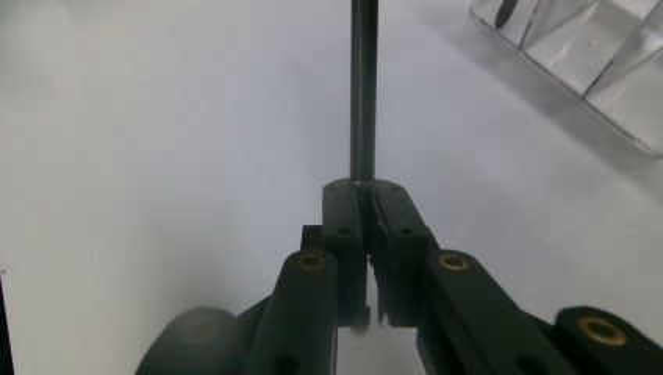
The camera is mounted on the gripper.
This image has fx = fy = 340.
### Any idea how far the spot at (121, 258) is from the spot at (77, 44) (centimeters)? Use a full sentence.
The distance separating the spot at (121, 258) and the spot at (77, 44) is roughly 18.9 centimeters.

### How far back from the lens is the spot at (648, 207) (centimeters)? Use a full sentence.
The depth of the spot at (648, 207) is 14.3 centimeters.

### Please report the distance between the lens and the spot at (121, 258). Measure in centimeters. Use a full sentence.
In this image, the depth of the spot at (121, 258) is roughly 18.5 centimeters.

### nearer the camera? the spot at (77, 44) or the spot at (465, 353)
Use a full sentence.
Between the spot at (465, 353) and the spot at (77, 44), the nearer to the camera turns out to be the spot at (465, 353).

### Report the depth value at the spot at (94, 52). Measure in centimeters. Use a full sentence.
The distance from the camera to the spot at (94, 52) is 25.5 centimeters.

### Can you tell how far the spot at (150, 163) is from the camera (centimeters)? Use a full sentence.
The distance between the camera and the spot at (150, 163) comes out to 20.5 centimeters.

